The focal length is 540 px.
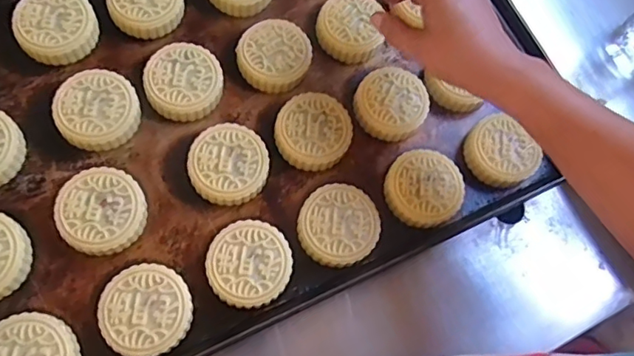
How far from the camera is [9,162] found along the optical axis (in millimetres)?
456

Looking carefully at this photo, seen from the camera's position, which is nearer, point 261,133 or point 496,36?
point 496,36

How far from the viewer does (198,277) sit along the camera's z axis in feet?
1.513

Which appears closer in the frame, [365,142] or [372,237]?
[372,237]

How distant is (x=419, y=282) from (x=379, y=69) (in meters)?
0.213

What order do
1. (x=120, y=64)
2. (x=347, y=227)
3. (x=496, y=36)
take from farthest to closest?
1. (x=120, y=64)
2. (x=347, y=227)
3. (x=496, y=36)

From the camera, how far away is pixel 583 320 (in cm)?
53.1

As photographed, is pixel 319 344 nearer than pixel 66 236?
No

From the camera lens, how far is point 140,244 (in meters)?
0.465

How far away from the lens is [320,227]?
0.469m

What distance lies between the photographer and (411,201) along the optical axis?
490 millimetres

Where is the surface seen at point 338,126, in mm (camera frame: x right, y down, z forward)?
(20, -48, 503)

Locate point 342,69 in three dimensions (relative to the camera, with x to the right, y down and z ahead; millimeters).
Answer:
(26, -111, 551)

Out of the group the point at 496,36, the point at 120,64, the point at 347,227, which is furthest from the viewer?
the point at 120,64

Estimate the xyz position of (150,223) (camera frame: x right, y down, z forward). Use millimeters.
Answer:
(-146, 40, 474)

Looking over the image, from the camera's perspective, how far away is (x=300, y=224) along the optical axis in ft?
1.563

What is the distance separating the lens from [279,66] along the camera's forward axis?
0.517 meters

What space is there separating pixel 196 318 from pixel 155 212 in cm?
10.1

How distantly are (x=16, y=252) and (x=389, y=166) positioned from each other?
0.329 metres

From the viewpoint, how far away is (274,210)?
19.48 inches

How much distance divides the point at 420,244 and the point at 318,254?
10.9cm

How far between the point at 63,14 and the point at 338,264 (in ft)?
1.117

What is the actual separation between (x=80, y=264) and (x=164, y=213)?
7.9 centimetres
